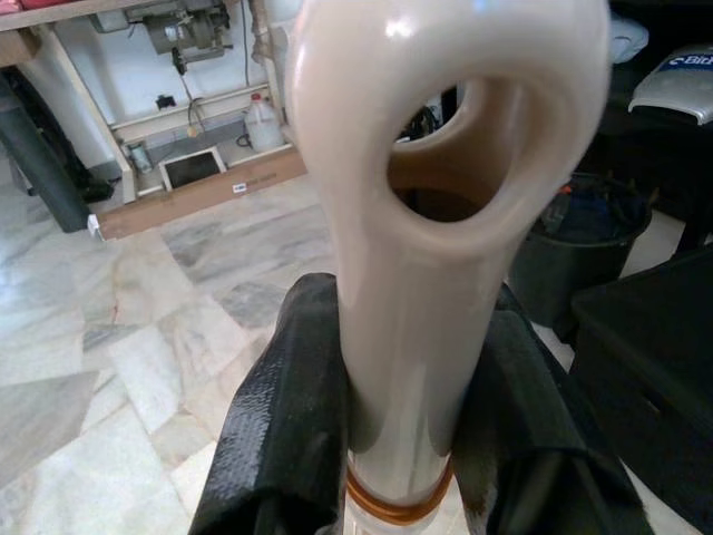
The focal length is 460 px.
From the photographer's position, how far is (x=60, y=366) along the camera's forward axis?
119.4 centimetres

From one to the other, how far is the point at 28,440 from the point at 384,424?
50.21 inches

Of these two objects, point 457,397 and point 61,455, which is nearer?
point 457,397

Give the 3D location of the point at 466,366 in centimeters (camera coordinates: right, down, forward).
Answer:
(1.5, 1.5, 6.5)

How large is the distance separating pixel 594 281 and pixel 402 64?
39.06 inches

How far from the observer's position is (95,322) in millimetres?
1306

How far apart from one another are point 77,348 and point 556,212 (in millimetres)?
1261

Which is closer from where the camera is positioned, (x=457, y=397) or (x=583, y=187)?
(x=457, y=397)

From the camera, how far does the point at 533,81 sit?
6.8 cm

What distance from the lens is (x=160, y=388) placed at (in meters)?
1.09

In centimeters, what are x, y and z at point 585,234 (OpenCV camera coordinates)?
(44.6, -6.0, 90.5)

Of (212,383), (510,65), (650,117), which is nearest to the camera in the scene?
(510,65)

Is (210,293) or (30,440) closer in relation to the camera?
(30,440)

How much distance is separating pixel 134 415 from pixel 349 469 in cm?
113.0

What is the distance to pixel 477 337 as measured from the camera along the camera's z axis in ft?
0.21

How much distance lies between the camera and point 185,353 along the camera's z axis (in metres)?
1.16

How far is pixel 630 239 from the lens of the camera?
2.853 ft

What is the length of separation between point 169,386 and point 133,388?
0.10 meters

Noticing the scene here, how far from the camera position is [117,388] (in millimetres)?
1104

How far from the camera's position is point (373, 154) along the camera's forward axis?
7.2 centimetres

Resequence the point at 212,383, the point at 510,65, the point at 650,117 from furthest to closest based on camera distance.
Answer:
the point at 212,383 → the point at 650,117 → the point at 510,65

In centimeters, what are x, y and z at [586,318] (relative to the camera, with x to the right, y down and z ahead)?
(38.4, 9.2, 77.7)

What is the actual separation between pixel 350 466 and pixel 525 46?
73 millimetres
